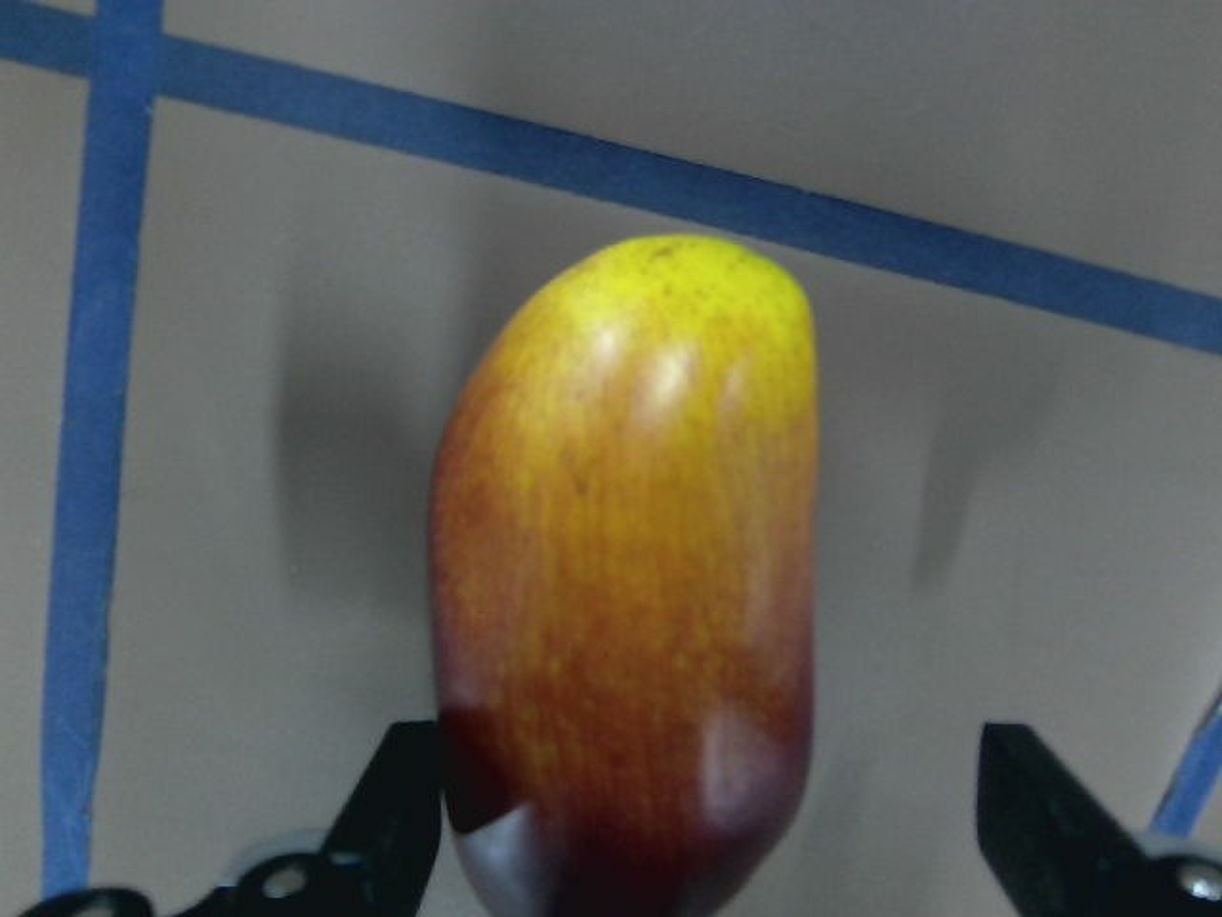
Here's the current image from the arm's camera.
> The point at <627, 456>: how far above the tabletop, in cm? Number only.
4.8
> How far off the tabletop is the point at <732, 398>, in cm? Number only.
4.4
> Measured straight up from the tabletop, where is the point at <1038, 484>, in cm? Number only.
0.0
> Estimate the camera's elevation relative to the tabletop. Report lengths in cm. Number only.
16.7
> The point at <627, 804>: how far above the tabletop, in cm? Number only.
5.7
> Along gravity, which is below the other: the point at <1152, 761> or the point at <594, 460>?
point at <1152, 761>
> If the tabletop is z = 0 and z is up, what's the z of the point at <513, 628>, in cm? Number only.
4.9
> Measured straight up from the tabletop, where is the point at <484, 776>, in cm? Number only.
5.1
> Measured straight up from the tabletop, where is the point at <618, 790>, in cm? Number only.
5.7
